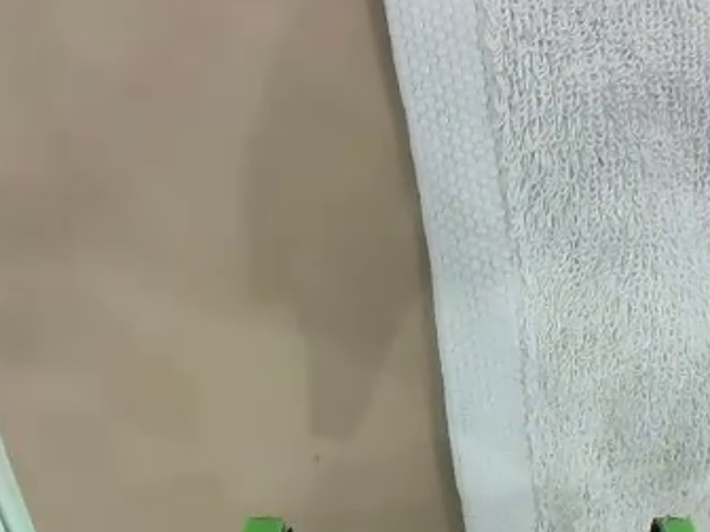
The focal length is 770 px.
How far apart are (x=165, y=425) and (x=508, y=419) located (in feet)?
0.256

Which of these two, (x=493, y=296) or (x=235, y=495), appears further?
(x=235, y=495)

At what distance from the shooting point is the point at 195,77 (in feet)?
0.479

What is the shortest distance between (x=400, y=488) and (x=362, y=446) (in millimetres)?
14

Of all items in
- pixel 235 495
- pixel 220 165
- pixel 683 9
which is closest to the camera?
pixel 683 9

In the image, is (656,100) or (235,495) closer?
(656,100)

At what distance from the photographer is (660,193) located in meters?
0.140

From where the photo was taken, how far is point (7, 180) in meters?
0.158

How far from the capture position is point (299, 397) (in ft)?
0.539

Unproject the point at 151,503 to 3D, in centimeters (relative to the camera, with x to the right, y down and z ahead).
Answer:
(-5.2, 5.7, 17.9)

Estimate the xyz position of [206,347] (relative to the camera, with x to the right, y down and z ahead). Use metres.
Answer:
(-0.032, 0.017, 0.163)

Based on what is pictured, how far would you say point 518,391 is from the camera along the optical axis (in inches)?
6.19

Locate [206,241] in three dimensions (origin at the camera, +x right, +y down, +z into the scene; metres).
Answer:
(-0.031, -0.005, 0.156)

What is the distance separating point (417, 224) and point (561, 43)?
45 millimetres

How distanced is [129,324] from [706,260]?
12.3 centimetres

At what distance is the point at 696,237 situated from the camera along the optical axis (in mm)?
142

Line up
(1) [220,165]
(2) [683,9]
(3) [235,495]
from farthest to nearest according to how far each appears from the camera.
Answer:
1. (3) [235,495]
2. (1) [220,165]
3. (2) [683,9]

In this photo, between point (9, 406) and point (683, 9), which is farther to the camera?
point (9, 406)

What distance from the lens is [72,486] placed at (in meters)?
0.181

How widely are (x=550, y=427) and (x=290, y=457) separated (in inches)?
2.31

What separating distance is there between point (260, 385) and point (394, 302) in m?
0.035

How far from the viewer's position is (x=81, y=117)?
0.151 meters

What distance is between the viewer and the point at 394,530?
0.172 meters
